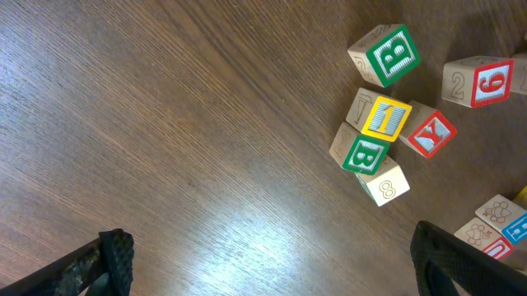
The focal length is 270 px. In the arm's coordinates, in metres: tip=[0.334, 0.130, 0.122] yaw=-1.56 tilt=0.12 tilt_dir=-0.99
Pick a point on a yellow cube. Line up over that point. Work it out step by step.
Yellow cube: at (385, 117)
Where the gripper would land: (246, 128)
Gap right in the picture ≈ 0.101 m
Gap up in the picture ≈ 0.015 m
Picture right, in the arm's axes = (cos(yaw), sin(yaw)) = (cos(-1.56), sin(-1.56)) = (0.011, -1.000)
Picture up, in the arm's axes = (-sin(yaw), cos(yaw)) = (1.000, 0.011)
Move = gap right × picture right + gap up × picture up = 0.101 × (0.011, -1.000) + 0.015 × (1.000, 0.011) = (0.016, -0.101) m
Goal = tip + move = (0.334, 0.130) + (0.016, -0.101) = (0.350, 0.029) m
Length of the move = √(0.016² + (-0.101)²) = 0.102 m
Lined up to begin with (within 0.02 m)? 0.102 ≥ 0.02, so no
